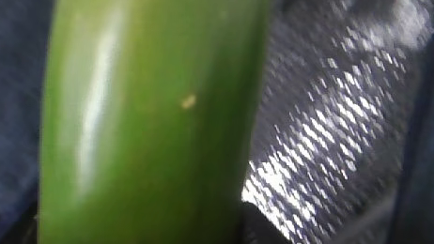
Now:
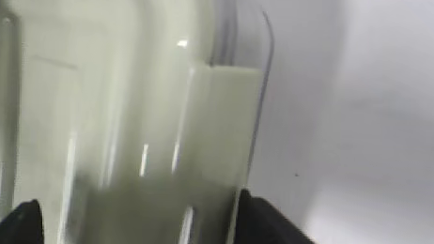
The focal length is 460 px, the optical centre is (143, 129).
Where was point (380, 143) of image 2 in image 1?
out of view
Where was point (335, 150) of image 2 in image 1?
out of view
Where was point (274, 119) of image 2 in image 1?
out of view
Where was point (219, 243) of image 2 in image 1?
moved
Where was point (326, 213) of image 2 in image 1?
out of view
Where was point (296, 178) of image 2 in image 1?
out of view
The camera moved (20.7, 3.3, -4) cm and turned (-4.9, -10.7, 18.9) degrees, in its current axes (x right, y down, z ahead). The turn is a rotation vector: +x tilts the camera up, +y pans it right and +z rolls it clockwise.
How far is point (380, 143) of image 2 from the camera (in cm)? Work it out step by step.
In image 1: out of view, so can't triangulate
Estimated depth ≈ 12.6 cm
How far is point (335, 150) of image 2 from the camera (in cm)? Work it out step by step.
In image 1: out of view, so can't triangulate
Estimated depth ≈ 13.5 cm
